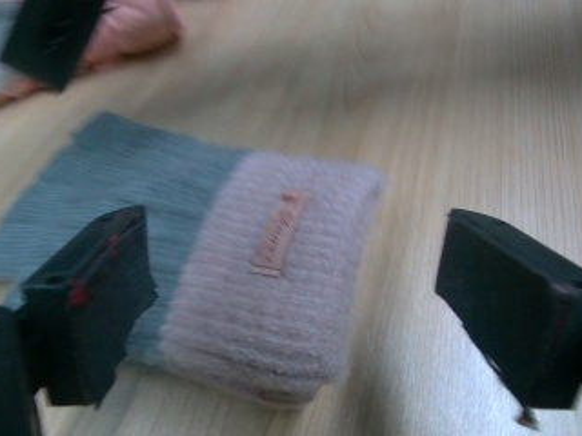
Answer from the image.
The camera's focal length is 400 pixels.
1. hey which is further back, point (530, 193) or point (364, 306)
Point (530, 193)
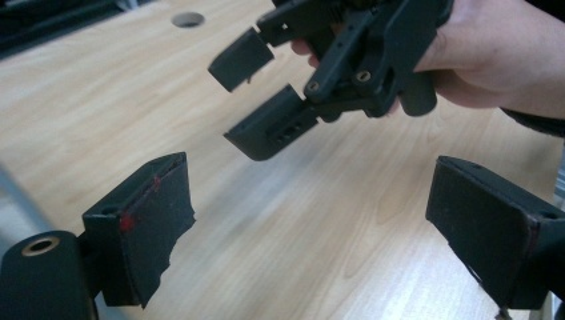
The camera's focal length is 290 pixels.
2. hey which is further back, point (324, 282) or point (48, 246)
Point (324, 282)
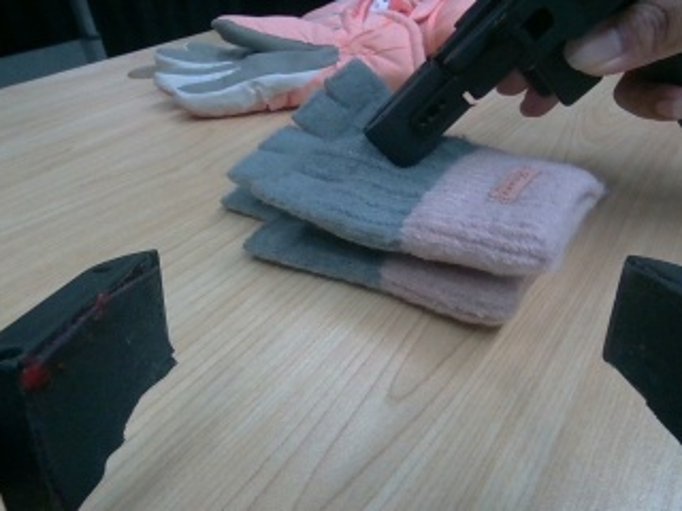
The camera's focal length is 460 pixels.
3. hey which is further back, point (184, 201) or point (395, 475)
Point (184, 201)
